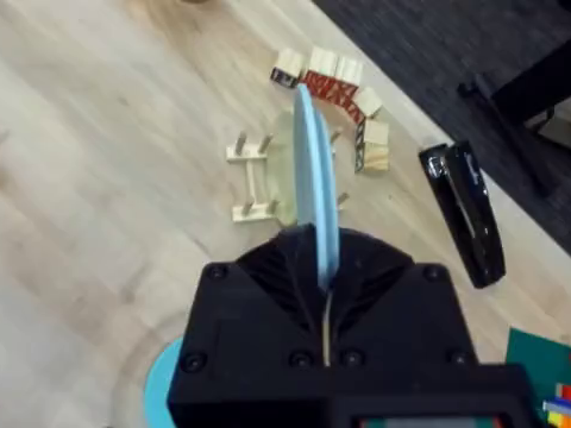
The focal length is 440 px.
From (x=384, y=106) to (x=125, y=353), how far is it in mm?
404

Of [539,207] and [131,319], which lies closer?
[131,319]

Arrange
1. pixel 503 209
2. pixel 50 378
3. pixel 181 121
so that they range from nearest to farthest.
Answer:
pixel 50 378
pixel 181 121
pixel 503 209

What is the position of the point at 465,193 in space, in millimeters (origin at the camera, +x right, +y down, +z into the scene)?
(208, -24, 487)

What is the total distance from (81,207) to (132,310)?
0.380 feet

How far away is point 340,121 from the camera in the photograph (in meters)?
0.528

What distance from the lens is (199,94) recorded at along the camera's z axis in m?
0.501

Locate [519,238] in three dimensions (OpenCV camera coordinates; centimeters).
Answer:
(30.5, 3.2, 54.6)

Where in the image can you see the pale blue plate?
(315, 189)

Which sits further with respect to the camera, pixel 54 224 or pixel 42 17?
pixel 42 17

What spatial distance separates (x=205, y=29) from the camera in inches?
20.36

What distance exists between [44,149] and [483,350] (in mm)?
532

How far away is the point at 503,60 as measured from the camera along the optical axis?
5.479ft

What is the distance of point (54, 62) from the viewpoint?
477 mm

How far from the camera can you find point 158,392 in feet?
1.405

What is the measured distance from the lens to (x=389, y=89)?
1.800 feet

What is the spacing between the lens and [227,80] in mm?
510

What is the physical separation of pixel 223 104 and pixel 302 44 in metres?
0.130
